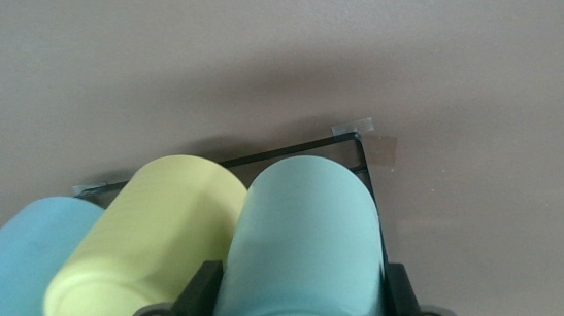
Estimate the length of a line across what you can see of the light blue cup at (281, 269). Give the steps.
Real size ≈ 5.4 cm
Edges: (226, 269), (382, 269)
Size in the image = 382 - 226 = 156 px
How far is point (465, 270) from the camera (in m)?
0.34
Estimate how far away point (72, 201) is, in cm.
22.2
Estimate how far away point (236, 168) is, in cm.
30.5
